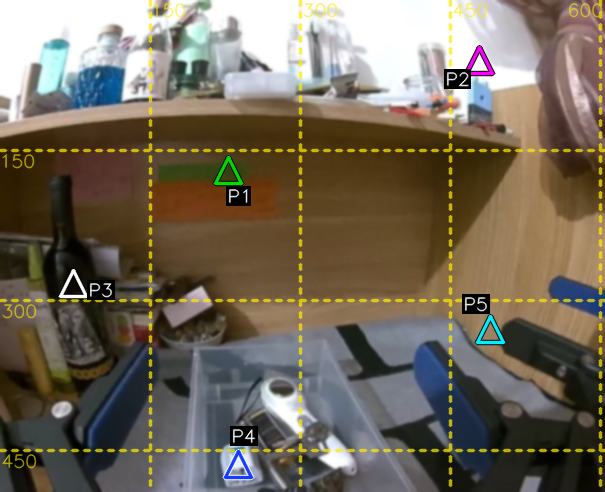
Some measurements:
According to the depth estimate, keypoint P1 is 47.5 centimeters from the camera.
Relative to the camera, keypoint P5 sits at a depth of 43.3 centimeters.
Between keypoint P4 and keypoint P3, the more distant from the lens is keypoint P3.
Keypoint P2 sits 44.9 centimeters from the camera.
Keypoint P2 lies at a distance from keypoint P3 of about 74.4 centimeters.
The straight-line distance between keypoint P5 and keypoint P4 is 43.1 centimeters.
